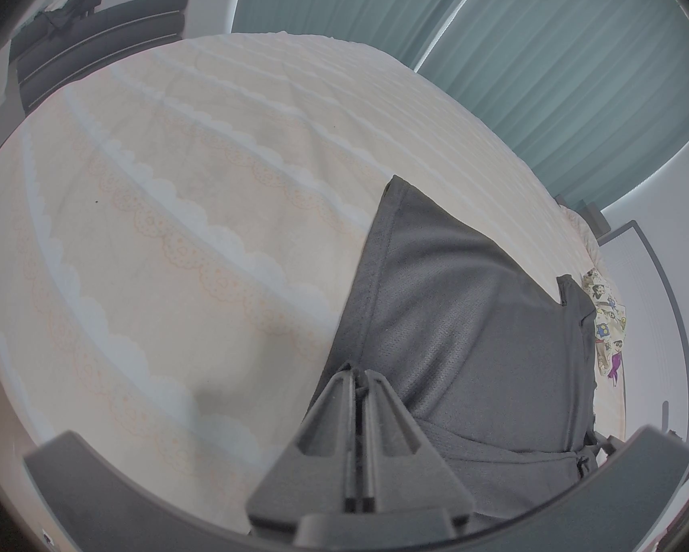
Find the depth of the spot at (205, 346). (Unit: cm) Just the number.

8.5

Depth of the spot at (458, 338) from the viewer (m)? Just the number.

0.134

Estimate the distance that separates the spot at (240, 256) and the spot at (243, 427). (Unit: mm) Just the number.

85

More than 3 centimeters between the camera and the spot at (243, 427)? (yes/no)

Yes.

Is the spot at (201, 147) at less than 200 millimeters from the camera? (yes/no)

Yes.

